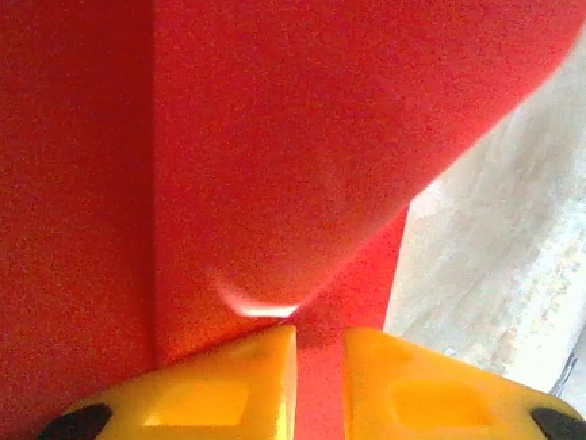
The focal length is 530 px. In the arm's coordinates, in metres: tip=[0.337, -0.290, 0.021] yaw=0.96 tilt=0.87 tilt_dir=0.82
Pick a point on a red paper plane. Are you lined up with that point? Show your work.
Red paper plane: at (298, 72)
Where the gripper would land if lowered vertically: (299, 337)
Error right in the image ~ 0.001 m
Error up in the image ~ 0.051 m
Image right, in the arm's axes = (cos(yaw), sin(yaw)) = (cos(0.96), sin(0.96)) = (0.574, 0.819)
Image up, in the arm's axes = (-sin(yaw), cos(yaw)) = (-0.819, 0.574)
Move = error right * image right + error up * image up = 0.001 * (0.574, 0.819) + 0.051 * (-0.819, 0.574) = (-0.041, 0.030) m
Target = tip + move = (0.337, -0.290) + (-0.041, 0.030) = (0.296, -0.260) m
Length of the move = sqrt((-0.041)**2 + 0.030**2) = 0.051 m
Lined up (within 0.02 m)? 0.051 >= 0.02, so no
